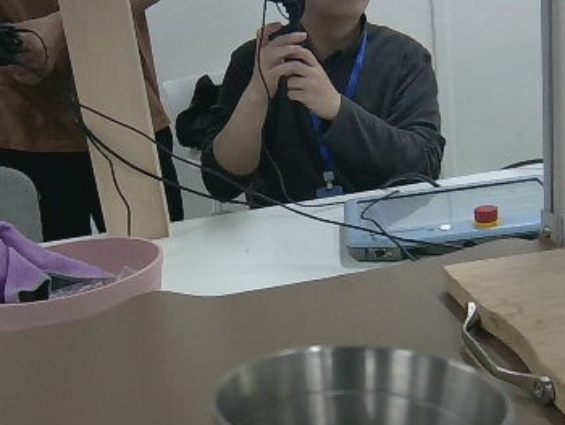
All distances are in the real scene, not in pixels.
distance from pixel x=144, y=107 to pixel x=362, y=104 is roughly forty-six centimetres
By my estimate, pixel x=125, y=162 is one hundred fourteen centimetres from the camera.
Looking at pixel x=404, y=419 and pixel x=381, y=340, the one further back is pixel x=381, y=340.
